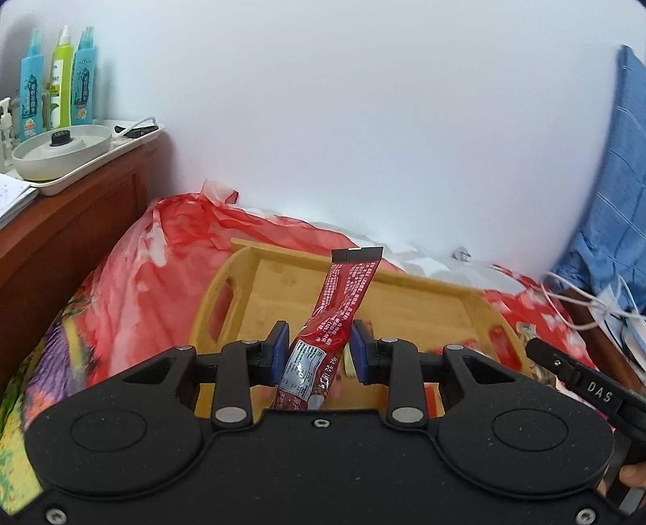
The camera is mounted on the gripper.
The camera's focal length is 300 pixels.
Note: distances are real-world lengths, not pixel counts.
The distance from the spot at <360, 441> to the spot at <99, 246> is 434 mm.
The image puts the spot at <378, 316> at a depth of 341 mm.
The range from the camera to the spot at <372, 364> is 102 mm.
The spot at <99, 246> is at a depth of 341 mm.
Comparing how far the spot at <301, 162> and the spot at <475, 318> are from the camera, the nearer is the spot at <475, 318>.
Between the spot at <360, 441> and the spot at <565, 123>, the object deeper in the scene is the spot at <565, 123>.
